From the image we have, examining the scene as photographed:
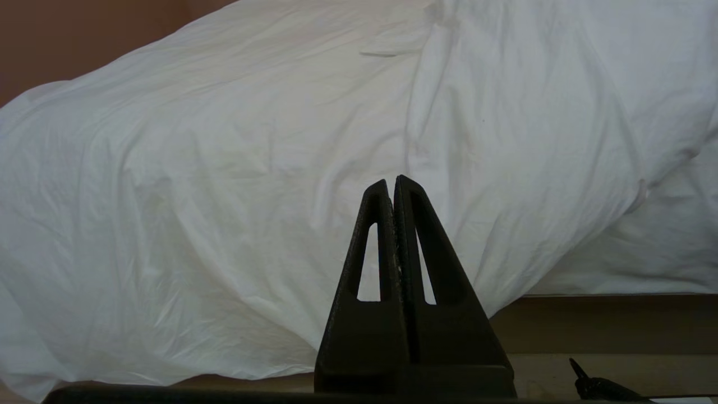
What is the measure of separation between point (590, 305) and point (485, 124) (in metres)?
0.453

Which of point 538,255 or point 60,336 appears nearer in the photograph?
point 538,255

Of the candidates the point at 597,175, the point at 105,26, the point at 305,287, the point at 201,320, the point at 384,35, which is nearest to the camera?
the point at 597,175

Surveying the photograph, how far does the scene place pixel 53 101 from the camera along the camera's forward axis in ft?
2.070

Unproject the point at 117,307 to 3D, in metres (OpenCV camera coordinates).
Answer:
(-0.365, 0.153, 0.542)

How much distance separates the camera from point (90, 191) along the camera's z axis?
20.40 inches

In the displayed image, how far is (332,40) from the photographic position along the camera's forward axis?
0.733 meters

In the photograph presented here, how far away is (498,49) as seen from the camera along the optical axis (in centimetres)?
44.3

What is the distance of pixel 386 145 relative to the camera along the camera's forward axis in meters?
0.458

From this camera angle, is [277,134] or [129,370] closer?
[277,134]

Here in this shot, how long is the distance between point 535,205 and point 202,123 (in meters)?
0.437

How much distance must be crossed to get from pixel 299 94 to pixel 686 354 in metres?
0.866

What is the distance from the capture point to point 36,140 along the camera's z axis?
0.557m

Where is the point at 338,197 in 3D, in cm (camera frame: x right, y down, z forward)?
(-2.7, -1.1, 45.6)

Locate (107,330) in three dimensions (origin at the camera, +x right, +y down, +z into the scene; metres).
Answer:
(-0.390, 0.193, 0.557)

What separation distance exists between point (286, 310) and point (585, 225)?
370 mm

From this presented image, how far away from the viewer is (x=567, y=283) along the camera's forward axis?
51.6 centimetres

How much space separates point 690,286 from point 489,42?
439mm

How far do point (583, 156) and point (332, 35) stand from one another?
1.931 ft

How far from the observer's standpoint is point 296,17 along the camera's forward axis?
100.1cm

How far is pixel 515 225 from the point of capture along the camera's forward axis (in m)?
0.388

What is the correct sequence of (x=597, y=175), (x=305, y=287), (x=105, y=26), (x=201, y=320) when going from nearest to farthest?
(x=597, y=175) < (x=305, y=287) < (x=201, y=320) < (x=105, y=26)

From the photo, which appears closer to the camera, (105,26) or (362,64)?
(362,64)
